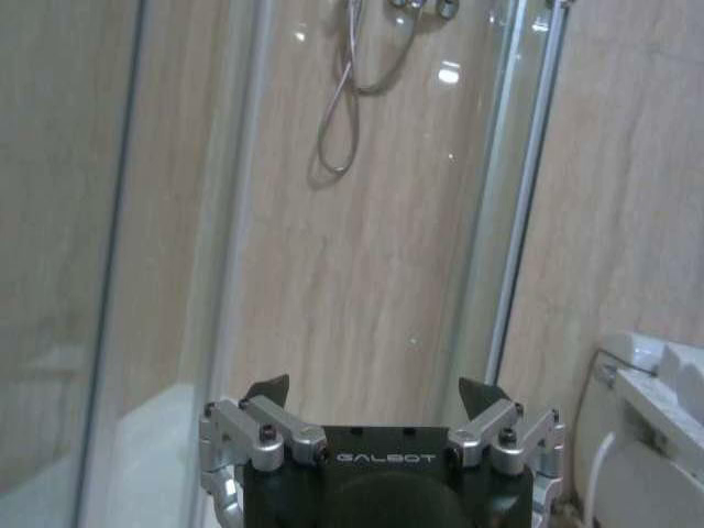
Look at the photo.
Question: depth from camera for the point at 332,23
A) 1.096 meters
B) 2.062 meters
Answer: A) 1.096 meters

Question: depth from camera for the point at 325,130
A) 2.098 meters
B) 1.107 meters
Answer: B) 1.107 meters

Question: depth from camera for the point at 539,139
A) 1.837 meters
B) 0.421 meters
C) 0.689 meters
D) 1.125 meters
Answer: C) 0.689 meters

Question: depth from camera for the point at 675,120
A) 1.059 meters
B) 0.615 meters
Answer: A) 1.059 meters

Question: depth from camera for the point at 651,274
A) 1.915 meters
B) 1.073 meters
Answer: B) 1.073 meters

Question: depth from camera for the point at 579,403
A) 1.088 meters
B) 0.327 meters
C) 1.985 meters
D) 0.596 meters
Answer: A) 1.088 meters

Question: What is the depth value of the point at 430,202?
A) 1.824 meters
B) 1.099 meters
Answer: B) 1.099 meters

